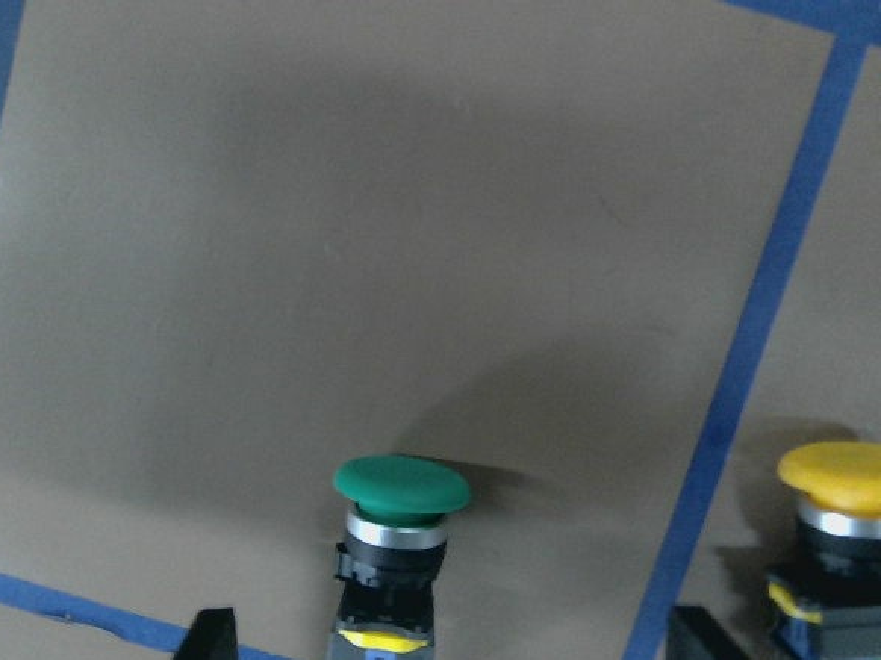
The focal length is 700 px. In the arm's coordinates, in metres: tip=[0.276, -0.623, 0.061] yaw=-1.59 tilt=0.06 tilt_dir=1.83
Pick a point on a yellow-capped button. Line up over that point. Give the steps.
Yellow-capped button: pixel (839, 473)
Going straight down, the gripper lands at: (452, 547)
Offset right in the picture ≈ 0.106 m
Offset up in the picture ≈ 0.023 m
Picture right, in the arm's axes = (cos(yaw), sin(yaw)) = (cos(-1.59), sin(-1.59)) = (-0.019, -1.000)
Picture up, in the arm's axes = (-sin(yaw), cos(yaw)) = (1.000, -0.019)
Move = offset right * picture right + offset up * picture up = 0.106 * (-0.019, -1.000) + 0.023 * (1.000, -0.019) = (0.021, -0.106) m
Target = tip + move = (0.276, -0.623) + (0.021, -0.106) = (0.297, -0.729) m
Distance to move = sqrt(0.021^2 + (-0.106)^2) = 0.108 m
Lined up before moving (within 0.02 m)? 0.108 >= 0.02, so no
